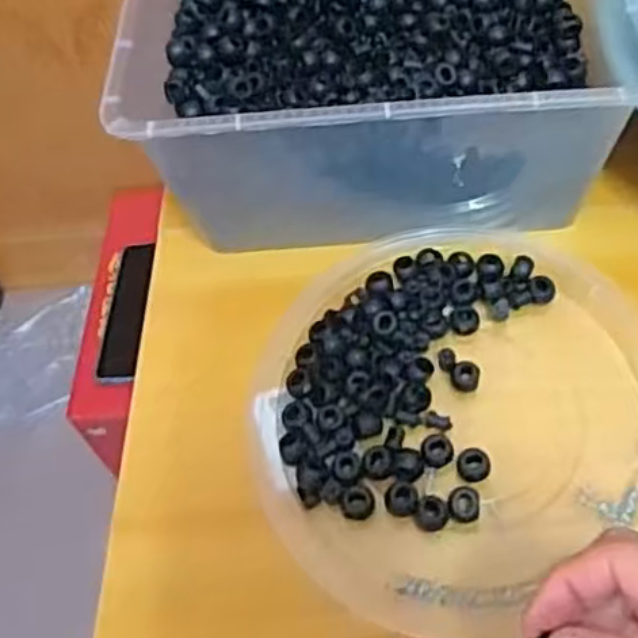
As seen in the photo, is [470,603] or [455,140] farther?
[455,140]

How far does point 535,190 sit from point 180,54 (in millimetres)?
249

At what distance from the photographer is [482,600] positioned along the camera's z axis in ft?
1.427

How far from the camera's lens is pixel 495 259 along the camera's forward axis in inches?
20.61

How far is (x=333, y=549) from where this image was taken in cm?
45.2

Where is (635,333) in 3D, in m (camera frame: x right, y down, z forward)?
(0.189, 0.009, 0.494)

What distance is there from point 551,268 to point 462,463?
14.1 centimetres

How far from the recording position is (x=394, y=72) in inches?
21.48

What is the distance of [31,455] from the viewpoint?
1.036m

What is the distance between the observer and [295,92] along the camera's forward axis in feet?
1.758

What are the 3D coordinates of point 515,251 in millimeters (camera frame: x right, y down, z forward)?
(125, -43, 526)

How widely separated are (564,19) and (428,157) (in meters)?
0.130

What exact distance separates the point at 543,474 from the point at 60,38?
2.009 ft

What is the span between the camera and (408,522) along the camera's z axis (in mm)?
457

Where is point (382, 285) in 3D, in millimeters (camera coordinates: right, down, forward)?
(40, -22, 521)

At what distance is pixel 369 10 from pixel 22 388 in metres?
0.694

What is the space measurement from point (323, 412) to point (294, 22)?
271 millimetres

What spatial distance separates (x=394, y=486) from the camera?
45.9cm

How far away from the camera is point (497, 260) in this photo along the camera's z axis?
20.58 inches
